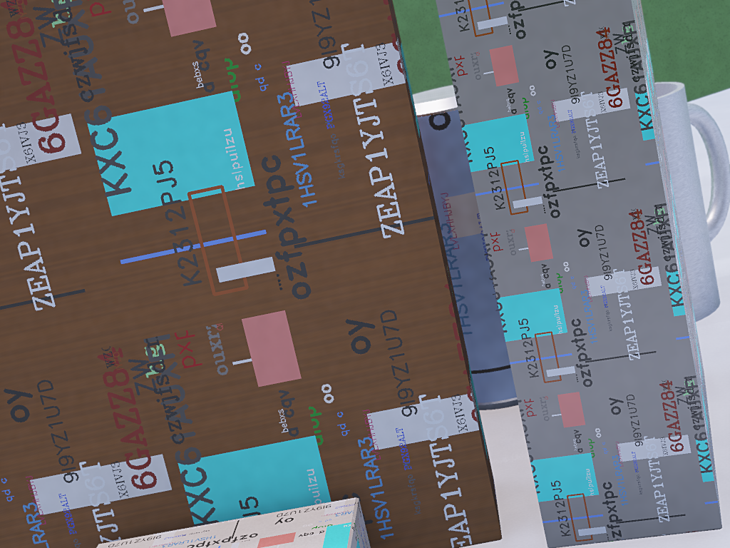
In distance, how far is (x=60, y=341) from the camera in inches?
17.60

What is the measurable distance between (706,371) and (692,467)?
15.2 cm

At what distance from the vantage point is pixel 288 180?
1.416ft

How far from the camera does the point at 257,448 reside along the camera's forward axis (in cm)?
45.3

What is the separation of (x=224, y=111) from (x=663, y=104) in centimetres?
26.1

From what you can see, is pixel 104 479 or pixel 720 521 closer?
pixel 720 521

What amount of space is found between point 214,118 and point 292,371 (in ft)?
0.28

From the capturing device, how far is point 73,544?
0.46 meters

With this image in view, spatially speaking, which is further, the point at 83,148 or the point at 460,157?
the point at 460,157

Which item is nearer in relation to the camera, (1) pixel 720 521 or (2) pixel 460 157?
(1) pixel 720 521

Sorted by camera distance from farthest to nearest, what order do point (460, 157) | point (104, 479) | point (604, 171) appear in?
point (460, 157), point (104, 479), point (604, 171)

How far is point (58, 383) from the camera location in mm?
450

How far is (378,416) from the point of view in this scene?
1.473ft

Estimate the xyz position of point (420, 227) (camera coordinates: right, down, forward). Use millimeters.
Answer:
(18, -15, 434)

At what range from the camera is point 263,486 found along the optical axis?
456 mm

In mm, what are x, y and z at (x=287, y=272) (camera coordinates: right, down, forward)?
(-25, -1, 439)

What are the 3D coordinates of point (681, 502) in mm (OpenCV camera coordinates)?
(100, 72, 430)

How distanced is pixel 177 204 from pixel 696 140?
72.5 cm

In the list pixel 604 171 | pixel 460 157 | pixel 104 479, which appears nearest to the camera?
pixel 604 171

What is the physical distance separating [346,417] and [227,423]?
0.04 meters

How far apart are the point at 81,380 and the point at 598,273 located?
17.1 centimetres

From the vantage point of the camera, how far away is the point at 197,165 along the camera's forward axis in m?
0.43

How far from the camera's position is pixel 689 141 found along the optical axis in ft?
2.07
